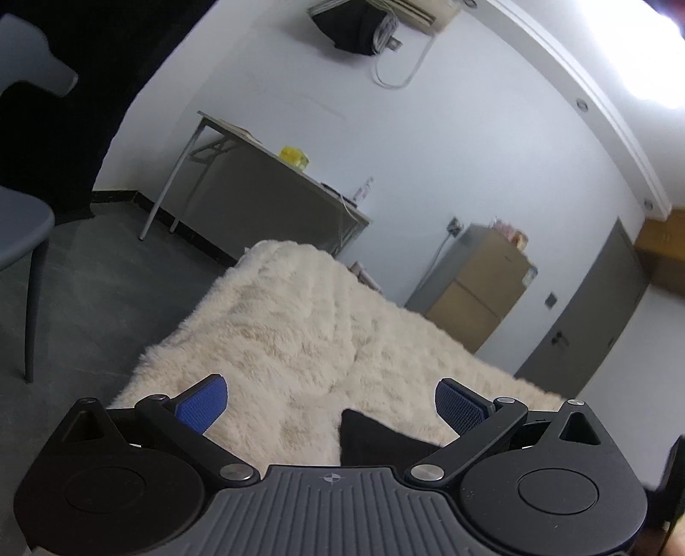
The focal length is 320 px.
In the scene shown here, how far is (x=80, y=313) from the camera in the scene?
835 millimetres

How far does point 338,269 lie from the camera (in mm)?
1071

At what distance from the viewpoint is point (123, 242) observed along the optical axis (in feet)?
4.420

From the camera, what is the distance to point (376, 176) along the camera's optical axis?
1.722 meters

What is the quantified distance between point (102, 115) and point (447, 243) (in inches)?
76.88

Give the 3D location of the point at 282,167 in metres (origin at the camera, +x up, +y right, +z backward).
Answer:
(0.646, -0.224, -1.389)

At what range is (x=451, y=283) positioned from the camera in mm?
1498

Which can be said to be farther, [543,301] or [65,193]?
[543,301]

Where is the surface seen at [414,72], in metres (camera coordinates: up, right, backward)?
(1.423, 0.507, -1.520)

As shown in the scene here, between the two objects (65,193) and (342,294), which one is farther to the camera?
(65,193)

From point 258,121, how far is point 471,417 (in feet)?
6.410

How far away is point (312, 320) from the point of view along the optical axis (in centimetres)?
57.1

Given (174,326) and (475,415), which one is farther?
(174,326)

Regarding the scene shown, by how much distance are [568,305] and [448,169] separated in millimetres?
1325

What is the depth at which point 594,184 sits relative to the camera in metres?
1.624

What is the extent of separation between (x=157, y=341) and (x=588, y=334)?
2.792m

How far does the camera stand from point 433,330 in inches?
42.33

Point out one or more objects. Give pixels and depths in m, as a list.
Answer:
- cream shaggy cover (300,324): 0.517 m
